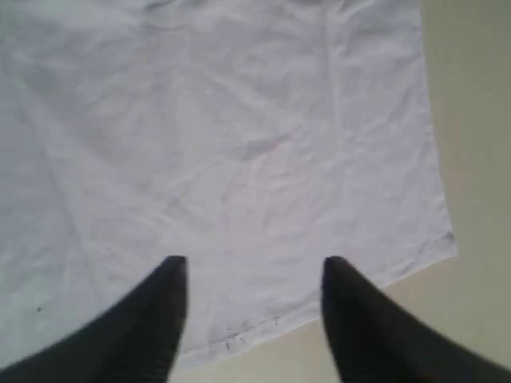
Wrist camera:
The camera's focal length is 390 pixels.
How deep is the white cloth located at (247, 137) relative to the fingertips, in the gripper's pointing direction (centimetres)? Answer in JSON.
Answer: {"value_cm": 22.5}
